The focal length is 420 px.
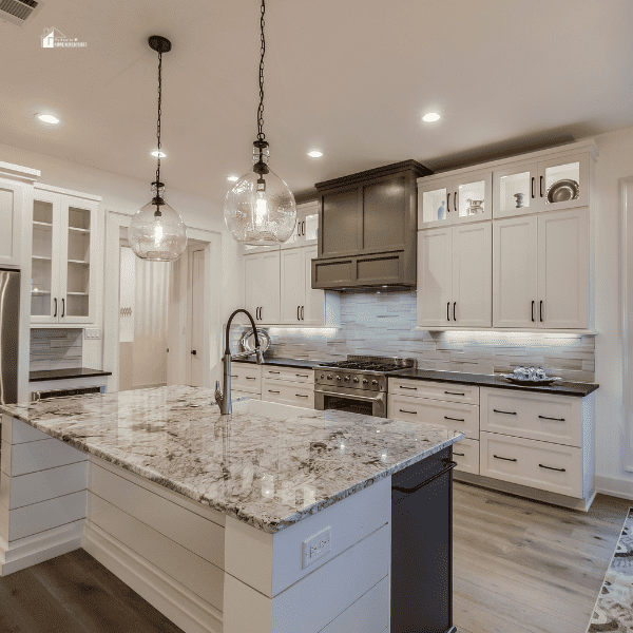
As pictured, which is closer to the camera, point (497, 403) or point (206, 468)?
point (206, 468)

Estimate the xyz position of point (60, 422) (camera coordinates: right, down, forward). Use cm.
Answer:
(-110, 46, 183)

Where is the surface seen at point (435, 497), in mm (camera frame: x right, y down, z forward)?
(459, 700, 1643)

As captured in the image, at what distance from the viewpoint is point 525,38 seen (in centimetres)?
228

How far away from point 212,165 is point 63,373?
2.41 m

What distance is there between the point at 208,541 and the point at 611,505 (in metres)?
3.04

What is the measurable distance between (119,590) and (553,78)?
3761 millimetres

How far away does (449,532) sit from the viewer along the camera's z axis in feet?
5.71

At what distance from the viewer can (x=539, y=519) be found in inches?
115

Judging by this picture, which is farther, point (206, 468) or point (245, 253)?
point (245, 253)

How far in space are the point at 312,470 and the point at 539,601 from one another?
1.63 metres

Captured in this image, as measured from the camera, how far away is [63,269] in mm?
3963

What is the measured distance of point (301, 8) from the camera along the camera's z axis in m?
2.10

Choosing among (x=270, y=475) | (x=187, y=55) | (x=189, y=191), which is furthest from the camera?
(x=189, y=191)

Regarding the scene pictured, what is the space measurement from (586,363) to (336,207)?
278cm

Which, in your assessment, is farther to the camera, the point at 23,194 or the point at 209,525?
the point at 23,194

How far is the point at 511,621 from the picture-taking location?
1.92m

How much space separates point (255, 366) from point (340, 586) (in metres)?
4.18

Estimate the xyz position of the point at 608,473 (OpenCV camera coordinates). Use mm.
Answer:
(2338, 1255, 3400)

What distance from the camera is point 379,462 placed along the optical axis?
1.35 m

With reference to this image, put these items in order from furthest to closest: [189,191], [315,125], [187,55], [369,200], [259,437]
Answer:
[189,191], [369,200], [315,125], [187,55], [259,437]

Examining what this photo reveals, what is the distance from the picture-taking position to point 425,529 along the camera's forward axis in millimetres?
1579

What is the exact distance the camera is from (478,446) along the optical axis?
3451 millimetres
